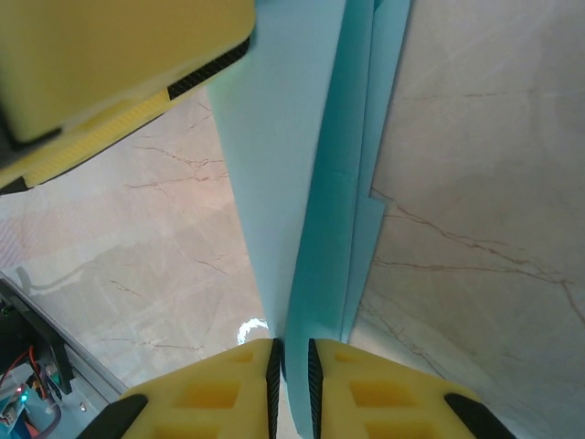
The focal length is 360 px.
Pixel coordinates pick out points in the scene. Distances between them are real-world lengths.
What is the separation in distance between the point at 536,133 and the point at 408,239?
33mm

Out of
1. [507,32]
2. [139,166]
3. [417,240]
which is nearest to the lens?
[507,32]

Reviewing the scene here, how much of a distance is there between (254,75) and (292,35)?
14 mm

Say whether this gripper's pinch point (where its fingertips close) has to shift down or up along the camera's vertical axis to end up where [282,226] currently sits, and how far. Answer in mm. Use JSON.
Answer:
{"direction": "up", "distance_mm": 34}

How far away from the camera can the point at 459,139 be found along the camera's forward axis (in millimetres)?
70

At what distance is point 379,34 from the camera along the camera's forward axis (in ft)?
0.24

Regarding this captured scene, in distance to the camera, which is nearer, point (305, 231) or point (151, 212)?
point (305, 231)

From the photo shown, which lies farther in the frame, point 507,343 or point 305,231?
point 305,231

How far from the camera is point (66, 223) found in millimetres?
231

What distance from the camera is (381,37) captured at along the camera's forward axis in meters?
0.07

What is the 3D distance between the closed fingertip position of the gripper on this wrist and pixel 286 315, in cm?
1.7

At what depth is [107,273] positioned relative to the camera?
21.2cm

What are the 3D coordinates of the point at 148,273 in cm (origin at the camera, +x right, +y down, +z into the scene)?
(-6.9, 2.6, 17.7)

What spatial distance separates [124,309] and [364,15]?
203 mm

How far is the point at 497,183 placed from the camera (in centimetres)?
6.8

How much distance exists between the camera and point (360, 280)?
95 millimetres

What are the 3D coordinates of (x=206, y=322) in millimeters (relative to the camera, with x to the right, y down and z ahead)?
(-35, 44, 155)

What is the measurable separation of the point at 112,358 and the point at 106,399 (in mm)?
78

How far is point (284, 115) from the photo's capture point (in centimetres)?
9.0

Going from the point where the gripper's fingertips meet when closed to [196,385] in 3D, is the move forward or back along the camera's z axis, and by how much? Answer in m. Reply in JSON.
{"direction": "back", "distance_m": 0.024}

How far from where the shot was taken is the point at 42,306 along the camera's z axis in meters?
0.35

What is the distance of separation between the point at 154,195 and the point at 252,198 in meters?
0.06

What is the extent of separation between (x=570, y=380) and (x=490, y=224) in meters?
0.04

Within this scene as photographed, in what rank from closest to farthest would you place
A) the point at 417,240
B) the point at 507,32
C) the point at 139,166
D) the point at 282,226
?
the point at 507,32 < the point at 417,240 < the point at 282,226 < the point at 139,166

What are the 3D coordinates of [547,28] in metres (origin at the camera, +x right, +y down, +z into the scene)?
(0.042, -0.031, 0.057)

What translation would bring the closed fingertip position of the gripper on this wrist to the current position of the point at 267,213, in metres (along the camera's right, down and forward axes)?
(-0.008, -0.037, 0.014)

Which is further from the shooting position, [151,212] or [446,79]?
[151,212]
